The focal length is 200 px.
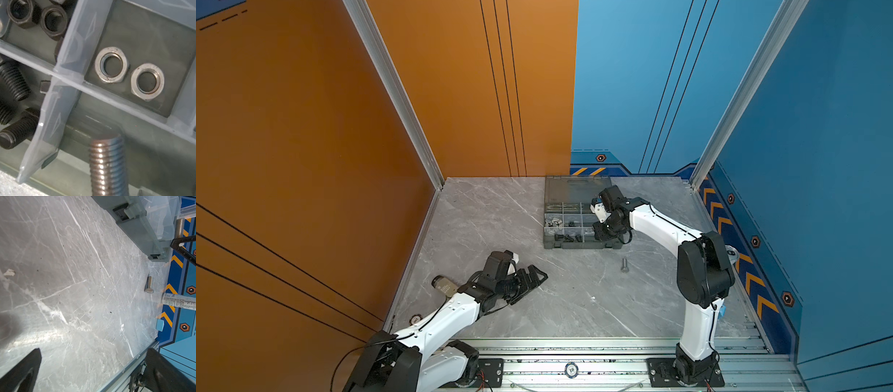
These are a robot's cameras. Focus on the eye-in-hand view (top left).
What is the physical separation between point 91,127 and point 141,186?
0.061 meters

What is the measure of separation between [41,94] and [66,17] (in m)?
0.060

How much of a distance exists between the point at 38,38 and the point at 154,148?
4.83 inches

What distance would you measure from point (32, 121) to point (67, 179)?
4.7 centimetres

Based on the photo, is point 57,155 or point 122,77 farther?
point 57,155

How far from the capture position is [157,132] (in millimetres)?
149

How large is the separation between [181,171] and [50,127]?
0.342 feet

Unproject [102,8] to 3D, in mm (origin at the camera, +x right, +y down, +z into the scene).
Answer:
(4, -54, 131)

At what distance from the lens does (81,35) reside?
113 mm

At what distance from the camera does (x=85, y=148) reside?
16.1 centimetres

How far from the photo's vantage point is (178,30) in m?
0.143

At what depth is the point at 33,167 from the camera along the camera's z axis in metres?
0.122

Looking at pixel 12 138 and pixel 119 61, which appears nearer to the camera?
pixel 12 138

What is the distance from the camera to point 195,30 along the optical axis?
0.459 feet

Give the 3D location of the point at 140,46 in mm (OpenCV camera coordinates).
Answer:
(33, -36, 149)

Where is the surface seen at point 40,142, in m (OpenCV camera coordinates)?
(-0.033, 0.024, 0.116)

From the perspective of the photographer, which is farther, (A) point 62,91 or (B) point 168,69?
(B) point 168,69

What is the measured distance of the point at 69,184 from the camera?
0.131m

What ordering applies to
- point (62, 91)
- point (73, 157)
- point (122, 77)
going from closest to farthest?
point (62, 91) < point (122, 77) < point (73, 157)

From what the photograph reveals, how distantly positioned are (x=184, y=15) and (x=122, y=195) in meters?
0.112

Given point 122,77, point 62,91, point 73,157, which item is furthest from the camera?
point 73,157

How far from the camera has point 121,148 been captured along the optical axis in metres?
0.071

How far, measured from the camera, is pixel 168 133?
0.484 ft
